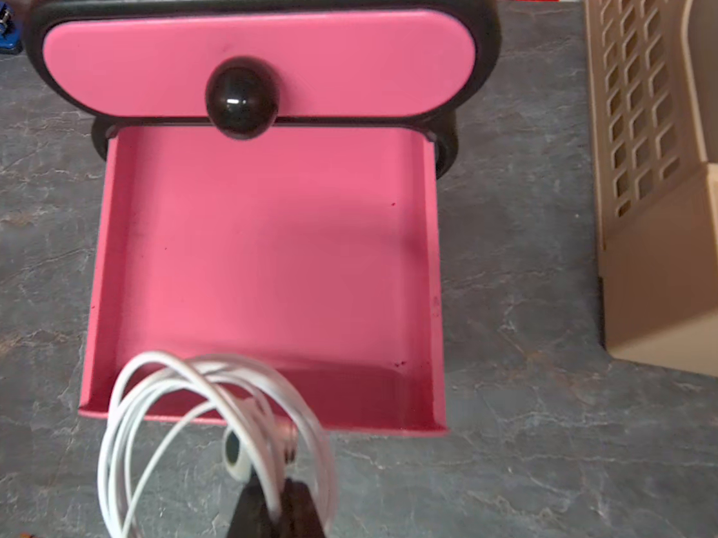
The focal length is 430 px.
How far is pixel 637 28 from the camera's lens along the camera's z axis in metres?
0.33

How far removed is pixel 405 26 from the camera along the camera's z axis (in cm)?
16.1

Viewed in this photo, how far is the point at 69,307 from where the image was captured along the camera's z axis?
11.26 inches

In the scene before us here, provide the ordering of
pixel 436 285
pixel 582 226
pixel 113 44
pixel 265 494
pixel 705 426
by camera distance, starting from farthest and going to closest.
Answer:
1. pixel 582 226
2. pixel 705 426
3. pixel 436 285
4. pixel 113 44
5. pixel 265 494

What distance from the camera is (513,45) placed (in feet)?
1.30

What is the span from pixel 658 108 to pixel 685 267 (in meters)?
0.10

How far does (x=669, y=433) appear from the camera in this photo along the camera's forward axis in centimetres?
29.2

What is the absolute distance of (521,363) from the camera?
11.77 inches

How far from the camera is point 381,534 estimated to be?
0.26m

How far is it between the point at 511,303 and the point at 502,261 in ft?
0.09

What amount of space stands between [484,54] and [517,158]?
0.19 meters

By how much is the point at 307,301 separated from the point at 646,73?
0.809 ft

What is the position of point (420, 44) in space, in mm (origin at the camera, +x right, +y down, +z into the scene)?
(21, -78, 169)

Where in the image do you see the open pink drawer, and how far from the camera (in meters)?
(261, 258), 0.243 meters

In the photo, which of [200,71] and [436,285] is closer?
[200,71]

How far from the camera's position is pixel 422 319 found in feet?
0.74

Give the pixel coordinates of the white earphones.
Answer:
[216, 365]

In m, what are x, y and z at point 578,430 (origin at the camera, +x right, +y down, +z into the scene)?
(0.123, 0.088, 0.287)
